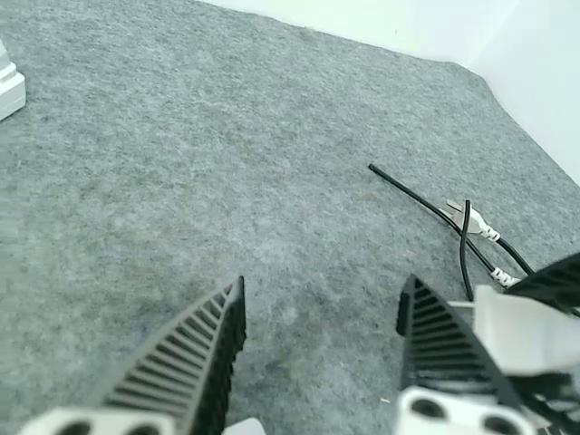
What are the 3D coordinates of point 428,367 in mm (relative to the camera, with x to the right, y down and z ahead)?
(28, 30, 83)

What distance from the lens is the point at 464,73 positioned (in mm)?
669

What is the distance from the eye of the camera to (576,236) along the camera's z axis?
18.05 inches

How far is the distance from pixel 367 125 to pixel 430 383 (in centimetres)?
35.0

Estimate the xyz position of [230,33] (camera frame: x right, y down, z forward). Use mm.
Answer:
(-56, -180, 399)

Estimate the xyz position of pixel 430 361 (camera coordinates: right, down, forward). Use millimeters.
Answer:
(29, 29, 85)

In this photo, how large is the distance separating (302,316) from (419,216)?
0.17m

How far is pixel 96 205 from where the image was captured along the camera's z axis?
0.21 m

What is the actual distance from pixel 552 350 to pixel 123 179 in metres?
0.21

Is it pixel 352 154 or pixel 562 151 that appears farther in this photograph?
pixel 562 151

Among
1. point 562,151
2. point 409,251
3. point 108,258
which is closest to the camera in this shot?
point 108,258

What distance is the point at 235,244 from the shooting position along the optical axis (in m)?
0.23

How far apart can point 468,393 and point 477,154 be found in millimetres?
461

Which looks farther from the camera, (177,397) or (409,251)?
(409,251)

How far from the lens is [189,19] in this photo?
1.250ft

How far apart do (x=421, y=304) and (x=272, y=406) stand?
10.6 cm

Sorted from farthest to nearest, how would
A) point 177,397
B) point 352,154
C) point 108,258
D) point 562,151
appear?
point 562,151
point 352,154
point 108,258
point 177,397

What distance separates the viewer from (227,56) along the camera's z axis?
14.45 inches

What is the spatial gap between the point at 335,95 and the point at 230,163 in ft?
0.61

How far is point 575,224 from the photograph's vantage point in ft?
1.57

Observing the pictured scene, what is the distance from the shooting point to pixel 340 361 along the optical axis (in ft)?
0.69

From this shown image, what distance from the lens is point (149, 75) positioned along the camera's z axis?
29.7 cm

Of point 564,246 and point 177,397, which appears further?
point 564,246
